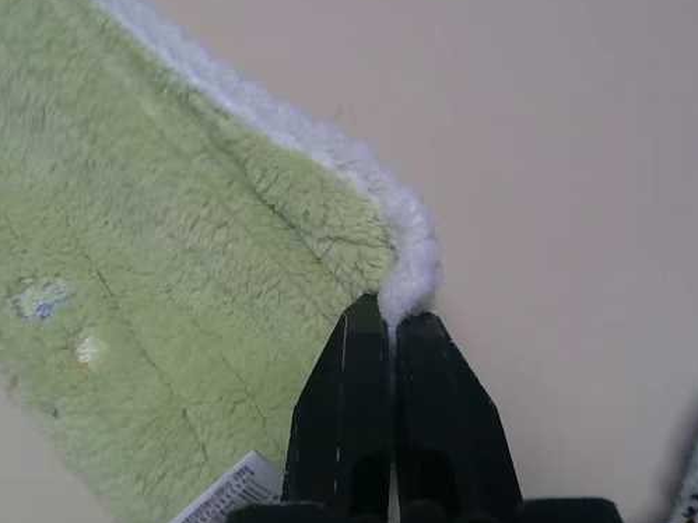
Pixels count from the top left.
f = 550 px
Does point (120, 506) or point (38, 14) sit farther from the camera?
Point (38, 14).
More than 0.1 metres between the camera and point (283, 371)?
Yes.
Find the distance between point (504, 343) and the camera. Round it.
Approx. 0.18 metres.
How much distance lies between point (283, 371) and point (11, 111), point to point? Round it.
Approx. 0.11 metres.
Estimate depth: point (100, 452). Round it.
Approx. 0.12 metres.
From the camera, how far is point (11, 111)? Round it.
Approx. 0.15 metres.
